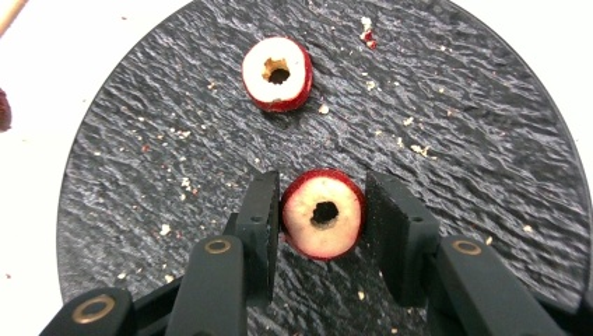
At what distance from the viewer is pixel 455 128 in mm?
119

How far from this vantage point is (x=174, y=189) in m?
0.142

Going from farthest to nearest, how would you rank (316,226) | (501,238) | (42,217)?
(42,217)
(501,238)
(316,226)

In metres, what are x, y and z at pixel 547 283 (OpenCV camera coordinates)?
(0.086, 0.039, 0.103)

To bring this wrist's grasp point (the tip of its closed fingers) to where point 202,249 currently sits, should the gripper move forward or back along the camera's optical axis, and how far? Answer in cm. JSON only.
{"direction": "back", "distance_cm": 4.8}

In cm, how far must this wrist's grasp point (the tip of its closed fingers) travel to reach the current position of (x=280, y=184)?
2.7

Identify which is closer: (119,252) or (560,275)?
(560,275)

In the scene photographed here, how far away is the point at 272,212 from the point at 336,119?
0.067 metres

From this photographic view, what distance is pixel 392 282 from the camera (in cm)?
7.8

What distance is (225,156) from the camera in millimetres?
140

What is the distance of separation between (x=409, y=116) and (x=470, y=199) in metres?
0.040

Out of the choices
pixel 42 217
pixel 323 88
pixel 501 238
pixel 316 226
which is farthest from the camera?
pixel 42 217

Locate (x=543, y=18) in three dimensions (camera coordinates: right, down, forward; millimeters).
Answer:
(108, -65, 132)

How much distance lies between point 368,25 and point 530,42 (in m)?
0.072

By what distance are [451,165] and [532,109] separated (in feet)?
0.109

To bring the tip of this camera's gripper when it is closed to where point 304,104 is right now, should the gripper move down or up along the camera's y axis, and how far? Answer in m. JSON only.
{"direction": "up", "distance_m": 0.035}

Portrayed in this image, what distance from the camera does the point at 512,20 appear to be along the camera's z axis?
0.439 ft

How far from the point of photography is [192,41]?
0.141 m

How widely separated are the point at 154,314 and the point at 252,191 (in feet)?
0.122

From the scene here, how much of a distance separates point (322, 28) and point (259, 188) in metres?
0.083

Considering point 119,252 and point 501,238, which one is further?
point 119,252

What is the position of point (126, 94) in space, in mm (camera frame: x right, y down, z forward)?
(-80, -34, 142)

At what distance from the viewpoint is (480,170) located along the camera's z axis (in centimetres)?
11.5

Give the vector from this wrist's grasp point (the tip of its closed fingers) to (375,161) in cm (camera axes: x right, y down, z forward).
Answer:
(2.5, -0.9, 1.5)

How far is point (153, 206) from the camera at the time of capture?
142 millimetres

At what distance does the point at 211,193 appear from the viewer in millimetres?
140

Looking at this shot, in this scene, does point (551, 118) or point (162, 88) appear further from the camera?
point (162, 88)
